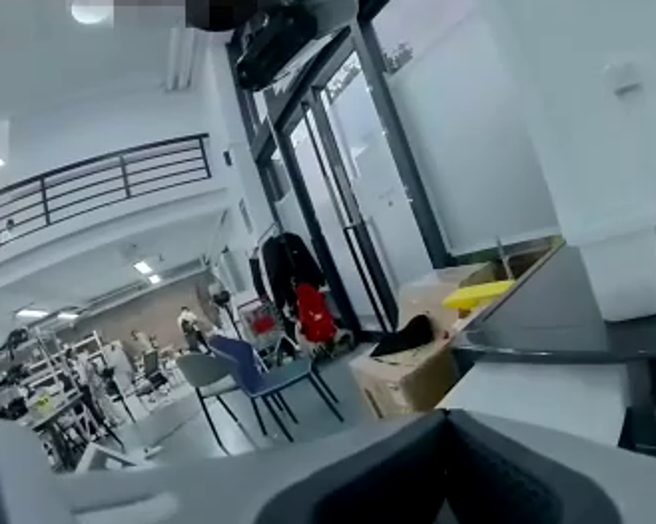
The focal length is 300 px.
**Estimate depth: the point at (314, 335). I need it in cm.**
Approximately 292.4 cm

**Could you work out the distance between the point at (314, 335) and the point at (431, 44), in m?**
Approximately 2.522 m

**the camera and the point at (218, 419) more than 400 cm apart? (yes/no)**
No

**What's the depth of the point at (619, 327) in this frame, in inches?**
Approximately 6.8 in

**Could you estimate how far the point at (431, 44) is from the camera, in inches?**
Approximately 55.7 in

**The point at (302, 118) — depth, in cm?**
Approximately 280.0 cm

